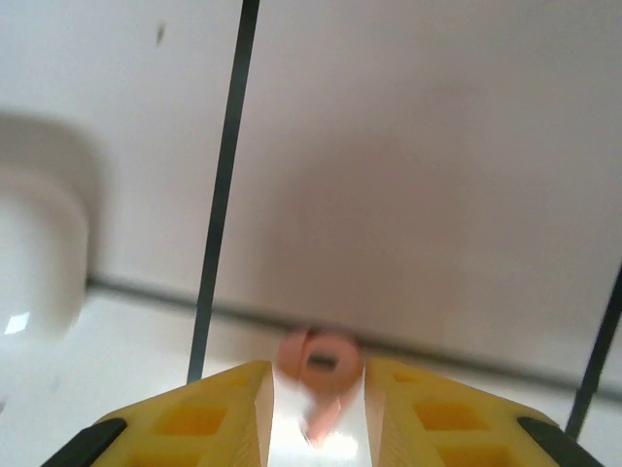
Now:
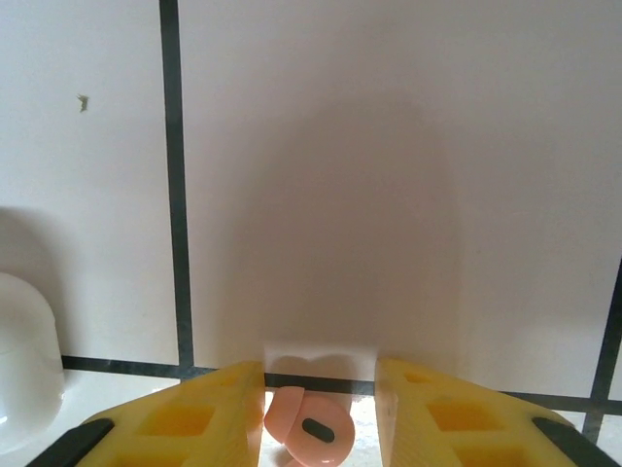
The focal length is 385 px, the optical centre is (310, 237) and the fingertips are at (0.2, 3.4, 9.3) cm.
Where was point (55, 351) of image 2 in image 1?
[84, 266]
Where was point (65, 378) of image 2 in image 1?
[86, 296]
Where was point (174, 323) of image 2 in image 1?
[201, 265]
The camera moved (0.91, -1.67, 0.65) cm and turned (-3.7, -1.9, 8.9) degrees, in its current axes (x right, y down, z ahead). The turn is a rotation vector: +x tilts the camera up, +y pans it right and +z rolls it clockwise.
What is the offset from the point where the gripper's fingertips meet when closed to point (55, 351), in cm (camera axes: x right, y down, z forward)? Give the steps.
Same point in image 1: (84, 266)
Lens distortion: small
Without the rotation = (84, 266) rotated by (3.7, 1.9, -8.9) degrees = (107, 274)
Parallax in y = 274 - 351 = -77 px
Pixels from centre = 274 - 237 = 37 px
Depth = (focal length × move down - pixels from centre × move ahead) / parallax = (385 × (-1.67) - 37 × 0.65) / (-77) = (-642.95 - 24.05) / (-77) = -667 / (-77) = 8.7 cm
Right of the camera = (x - centre x) × depth / focal length = (55 - 310) × 8.7 / 385 = -5.8 cm
Down from the camera = (y - centre y) × depth / focal length = (351 - 237) × 8.7 / 385 = 2.6 cm
Offset = (right, down, depth) - fingertips = (-5.8, 2.6, 8.7) - (0.2, 3.4, 9.3) = (-6.0, -0.8, -0.6) cm
Would closing now pinch that exact spot? no
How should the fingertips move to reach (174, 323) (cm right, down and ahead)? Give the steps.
Same point in image 1: (201, 265)
Lens distortion: small
Without the rotation = (201, 265) rotated by (3.7, 1.9, -8.9) degrees = (219, 255)
Parallax in y = 255 - 323 = -68 px
Pixels from centre = 255 - 237 = 18 px
Depth = (focal length × move down - pixels from centre × move ahead) / parallax = (385 × (-1.67) - 18 × 0.65) / (-68) = (-642.95 - 11.7) / (-68) = -654.65 / (-68) = 9.6 cm
Right of the camera = (x - centre x) × depth / focal length = (174 - 310) × 9.6 / 385 = -3.4 cm
Down from the camera = (y - centre y) × depth / focal length = (323 - 237) × 9.6 / 385 = 2.1 cm
Offset = (right, down, depth) - fingertips = (-3.4, 2.1, 9.6) - (0.2, 3.4, 9.3) = (-3.6, -1.3, 0.3) cm
Would closing now pinch that exact spot? maybe
